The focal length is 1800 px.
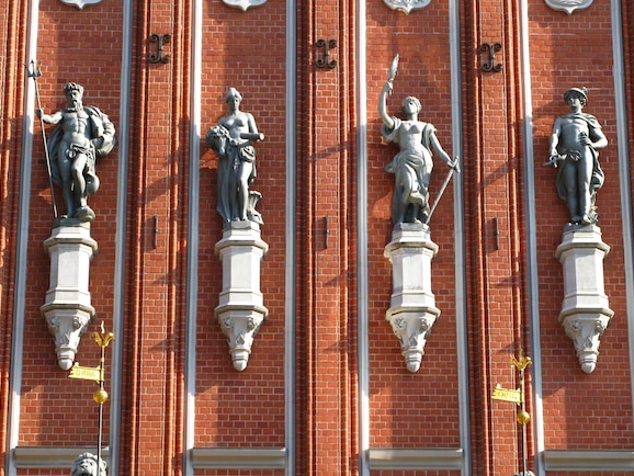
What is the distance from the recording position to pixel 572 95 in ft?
72.8

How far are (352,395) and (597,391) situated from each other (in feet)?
9.51

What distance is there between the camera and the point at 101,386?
20943 mm

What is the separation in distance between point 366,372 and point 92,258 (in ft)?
11.7

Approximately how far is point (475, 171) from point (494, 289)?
1.50 metres

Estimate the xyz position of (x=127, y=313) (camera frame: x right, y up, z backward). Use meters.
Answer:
(-2.25, -0.89, -21.40)

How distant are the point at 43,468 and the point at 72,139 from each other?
3.96 metres

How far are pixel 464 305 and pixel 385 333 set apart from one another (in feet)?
3.33

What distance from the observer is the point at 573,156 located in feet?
71.7

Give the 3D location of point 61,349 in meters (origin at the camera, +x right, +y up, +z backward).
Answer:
(-2.99, -1.31, -21.13)

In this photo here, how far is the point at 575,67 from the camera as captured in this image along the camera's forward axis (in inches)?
888

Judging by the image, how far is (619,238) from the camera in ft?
71.8

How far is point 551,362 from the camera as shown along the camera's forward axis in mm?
21375

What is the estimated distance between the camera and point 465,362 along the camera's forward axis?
840 inches

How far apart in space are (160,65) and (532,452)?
6541mm

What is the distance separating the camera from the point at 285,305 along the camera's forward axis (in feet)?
70.7

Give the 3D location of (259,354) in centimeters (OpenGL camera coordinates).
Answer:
(-68, -139, -2136)

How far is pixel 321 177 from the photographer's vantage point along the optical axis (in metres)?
21.9
